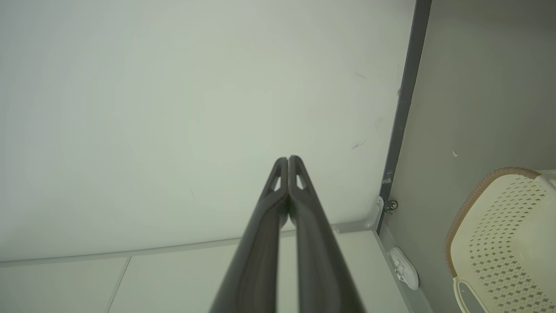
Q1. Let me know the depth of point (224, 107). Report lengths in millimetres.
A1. About 642 mm from the camera.

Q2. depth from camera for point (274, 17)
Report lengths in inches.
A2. Point (274, 17) sits about 20.7 in away.

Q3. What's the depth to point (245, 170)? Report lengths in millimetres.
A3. 781 mm.

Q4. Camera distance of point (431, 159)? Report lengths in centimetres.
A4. About 63.8 cm.

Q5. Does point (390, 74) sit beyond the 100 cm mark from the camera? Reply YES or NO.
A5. NO

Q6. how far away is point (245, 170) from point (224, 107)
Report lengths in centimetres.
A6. Just about 24.5 cm.

